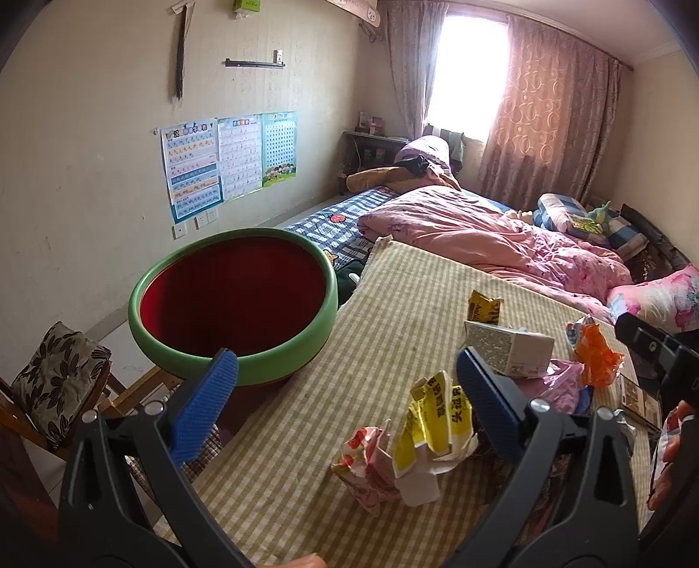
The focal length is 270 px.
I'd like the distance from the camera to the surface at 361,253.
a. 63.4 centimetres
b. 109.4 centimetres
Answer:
b
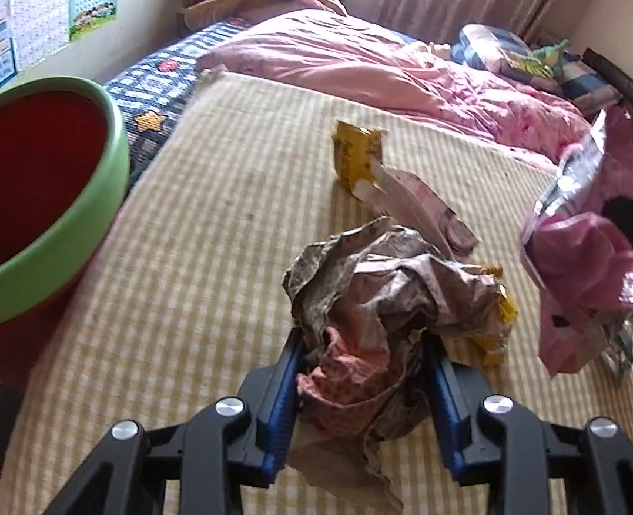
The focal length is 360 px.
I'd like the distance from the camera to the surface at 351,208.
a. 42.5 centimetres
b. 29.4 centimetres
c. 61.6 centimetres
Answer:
b
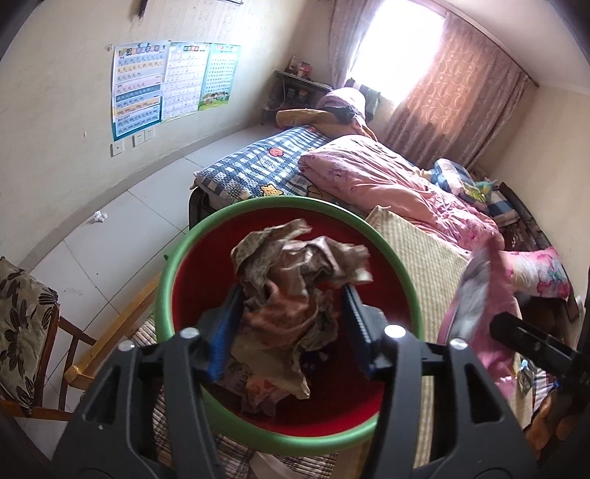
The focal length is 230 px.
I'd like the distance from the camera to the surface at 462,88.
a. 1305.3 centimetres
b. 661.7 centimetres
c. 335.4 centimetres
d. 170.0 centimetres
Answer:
d
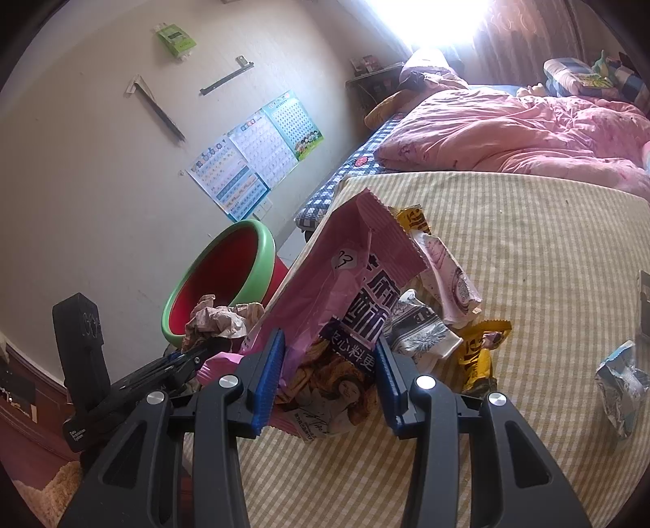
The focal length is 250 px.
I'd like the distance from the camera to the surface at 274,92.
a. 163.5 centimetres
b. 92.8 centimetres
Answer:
a
